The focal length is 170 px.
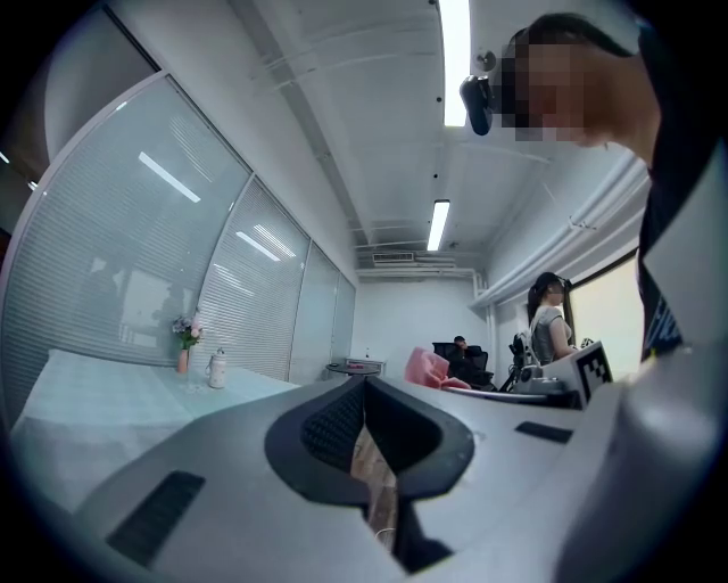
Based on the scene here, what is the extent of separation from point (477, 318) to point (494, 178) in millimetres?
2879

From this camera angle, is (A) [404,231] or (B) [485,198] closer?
(B) [485,198]

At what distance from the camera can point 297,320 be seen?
1950 mm

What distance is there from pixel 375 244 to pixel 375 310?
1.561 m

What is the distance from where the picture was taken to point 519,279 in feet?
6.521

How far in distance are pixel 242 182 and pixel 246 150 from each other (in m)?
0.312

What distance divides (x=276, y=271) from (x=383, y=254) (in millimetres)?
2619

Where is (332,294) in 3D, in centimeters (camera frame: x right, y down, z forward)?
(-55.5, 5.1, 292.6)

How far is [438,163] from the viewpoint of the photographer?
6.672ft

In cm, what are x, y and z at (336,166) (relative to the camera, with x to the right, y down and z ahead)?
(-45.6, -198.3, 235.6)

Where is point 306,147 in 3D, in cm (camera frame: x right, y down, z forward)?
(-81.0, -200.4, 190.1)

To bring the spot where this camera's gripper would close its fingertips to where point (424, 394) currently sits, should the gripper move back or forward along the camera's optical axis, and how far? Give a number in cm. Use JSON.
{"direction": "back", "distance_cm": 3.4}

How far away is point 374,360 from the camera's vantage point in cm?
347.3

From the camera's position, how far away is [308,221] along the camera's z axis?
2.139 metres

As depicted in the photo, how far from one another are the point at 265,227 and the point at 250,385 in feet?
4.429

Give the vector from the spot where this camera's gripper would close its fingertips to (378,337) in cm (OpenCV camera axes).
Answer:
(29.5, 99.6, 369.0)

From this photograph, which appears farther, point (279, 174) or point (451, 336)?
point (451, 336)

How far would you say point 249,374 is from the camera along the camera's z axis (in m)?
1.036

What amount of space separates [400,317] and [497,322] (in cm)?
215.4

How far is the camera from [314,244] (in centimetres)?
233.4

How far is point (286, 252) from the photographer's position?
175.4 centimetres

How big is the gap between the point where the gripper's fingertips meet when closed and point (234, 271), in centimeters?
146.9

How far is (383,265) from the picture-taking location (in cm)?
401.0

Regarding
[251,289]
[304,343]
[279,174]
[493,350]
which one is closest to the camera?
[251,289]

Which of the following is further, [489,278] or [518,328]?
[489,278]

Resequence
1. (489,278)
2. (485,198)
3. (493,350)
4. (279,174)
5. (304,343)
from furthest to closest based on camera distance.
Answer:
(489,278)
(493,350)
(485,198)
(304,343)
(279,174)

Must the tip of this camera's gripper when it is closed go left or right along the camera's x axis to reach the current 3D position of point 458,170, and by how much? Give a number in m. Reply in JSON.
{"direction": "right", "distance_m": 1.262}
